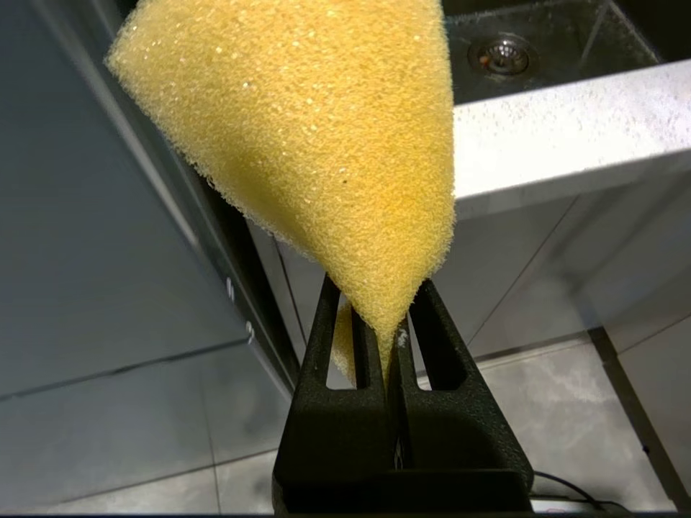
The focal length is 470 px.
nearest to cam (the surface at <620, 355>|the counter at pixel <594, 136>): the counter at pixel <594, 136>
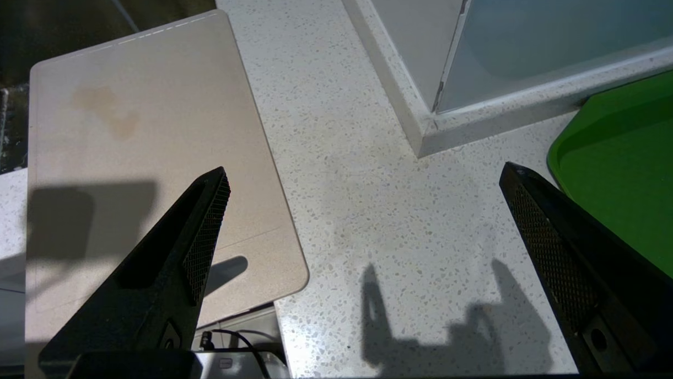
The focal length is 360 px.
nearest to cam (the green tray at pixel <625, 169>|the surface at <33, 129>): the green tray at pixel <625, 169>
